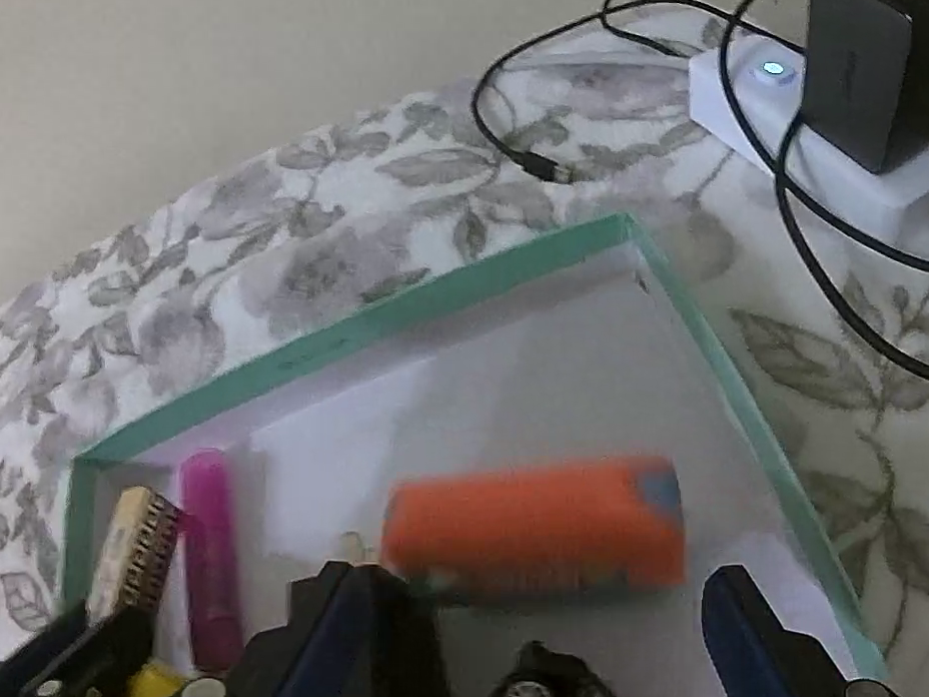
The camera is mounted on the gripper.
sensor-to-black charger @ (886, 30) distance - 13cm
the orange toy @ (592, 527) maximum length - 7cm
